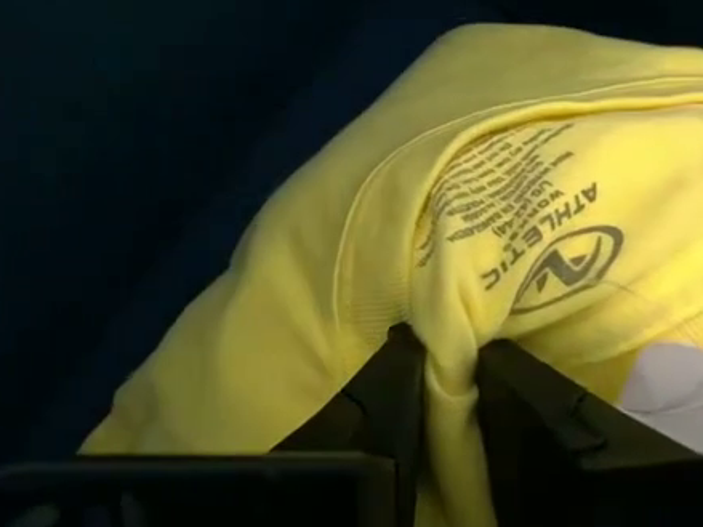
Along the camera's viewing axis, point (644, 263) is 10.3 centimeters out.
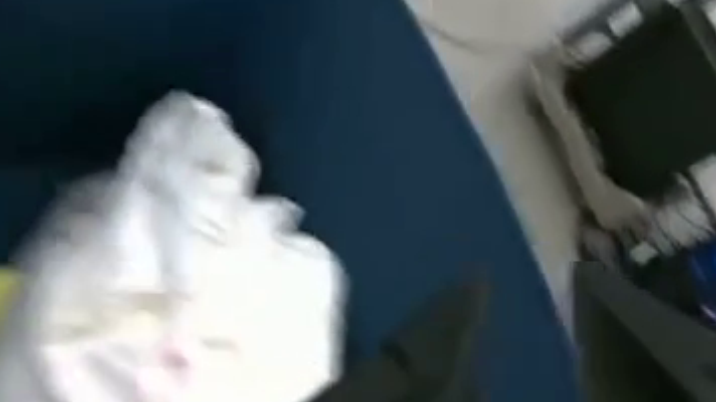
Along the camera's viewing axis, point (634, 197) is 233.2 centimeters out.
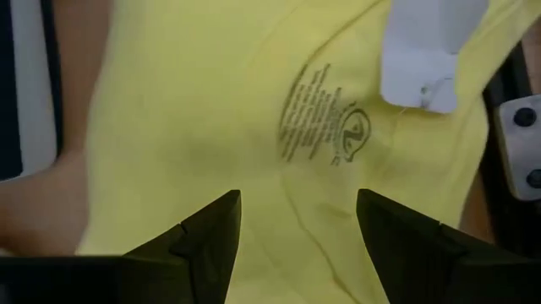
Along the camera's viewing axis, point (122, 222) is 17.0 centimeters out.
